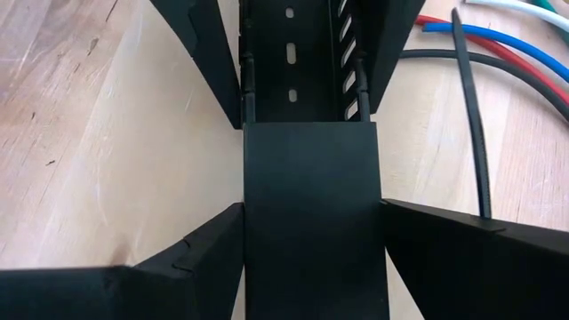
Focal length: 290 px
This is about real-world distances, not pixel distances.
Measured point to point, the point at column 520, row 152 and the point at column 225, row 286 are 0.168 m apart.
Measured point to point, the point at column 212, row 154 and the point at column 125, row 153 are 0.044 m apart.
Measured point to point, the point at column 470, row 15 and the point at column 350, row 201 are 0.141 m apart.
